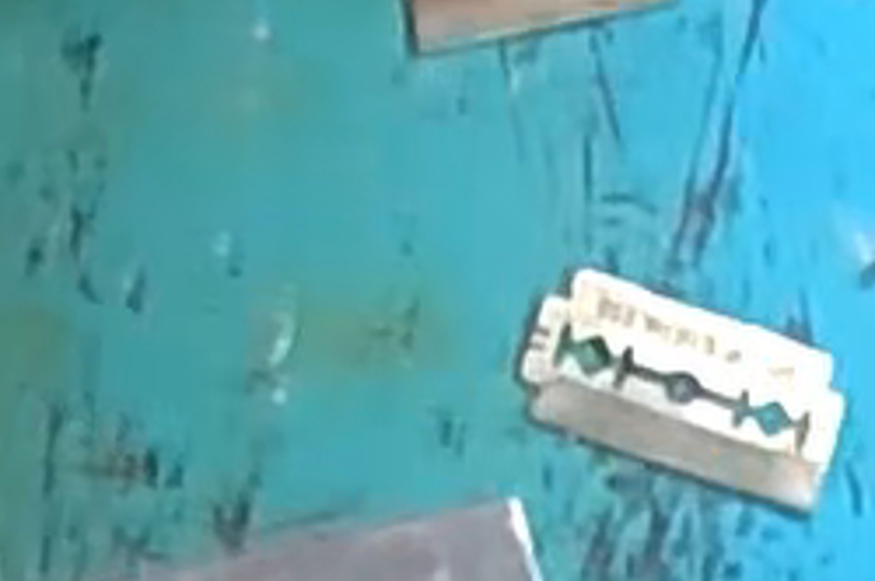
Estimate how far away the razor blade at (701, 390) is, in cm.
31.3
